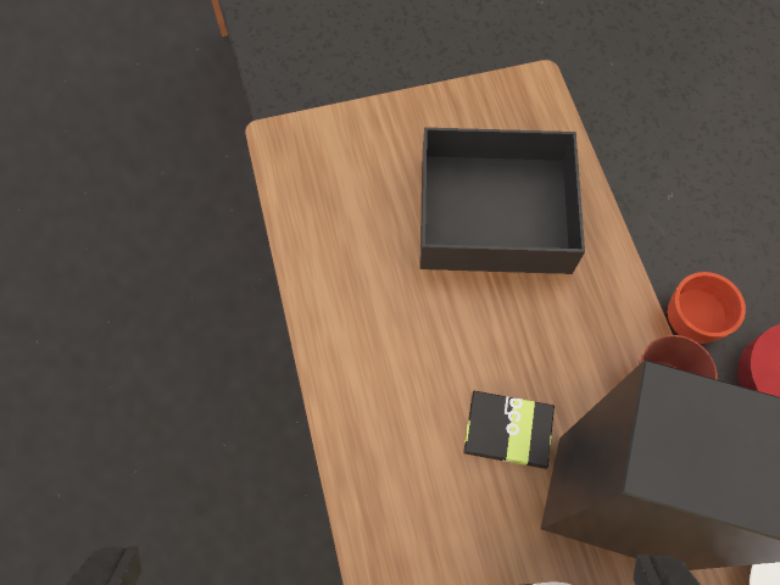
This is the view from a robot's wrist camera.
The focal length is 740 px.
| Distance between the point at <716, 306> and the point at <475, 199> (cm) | 18 |
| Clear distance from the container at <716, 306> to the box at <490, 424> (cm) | 10 |
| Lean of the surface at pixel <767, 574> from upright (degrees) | 66 |
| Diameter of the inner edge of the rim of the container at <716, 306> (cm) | 4 |
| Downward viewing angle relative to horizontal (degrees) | 67 |
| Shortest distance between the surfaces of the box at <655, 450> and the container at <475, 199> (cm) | 12 |
